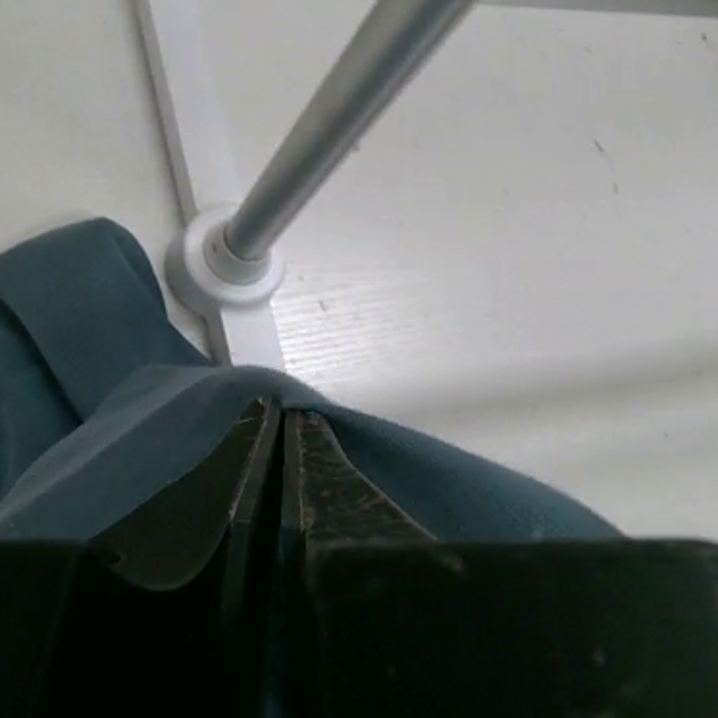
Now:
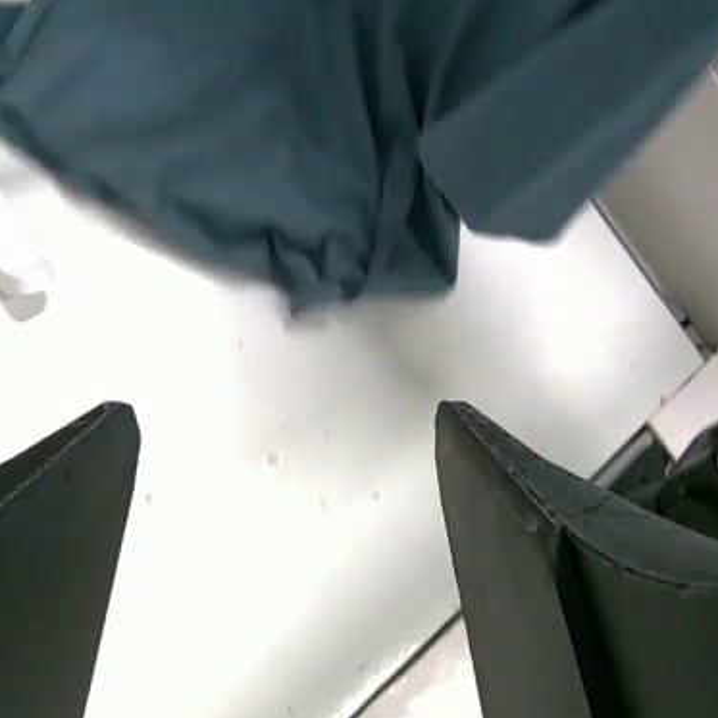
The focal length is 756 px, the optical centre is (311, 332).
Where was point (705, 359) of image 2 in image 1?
out of view
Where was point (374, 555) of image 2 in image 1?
out of view
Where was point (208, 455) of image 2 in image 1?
out of view
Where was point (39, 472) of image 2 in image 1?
on the gripper
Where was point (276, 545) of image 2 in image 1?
out of view
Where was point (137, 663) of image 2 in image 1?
out of view
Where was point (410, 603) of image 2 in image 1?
out of view
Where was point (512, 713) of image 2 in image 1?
on the gripper
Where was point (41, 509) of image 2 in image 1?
on the gripper
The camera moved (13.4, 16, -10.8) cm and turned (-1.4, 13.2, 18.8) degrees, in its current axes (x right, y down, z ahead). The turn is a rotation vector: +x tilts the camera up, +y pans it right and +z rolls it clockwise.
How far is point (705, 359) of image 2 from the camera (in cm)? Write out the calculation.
Match in image 1: out of view, so can't triangulate
Depth: about 77.5 cm
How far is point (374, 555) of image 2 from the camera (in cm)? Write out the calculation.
Match in image 1: out of view, so can't triangulate
Depth: about 52.0 cm
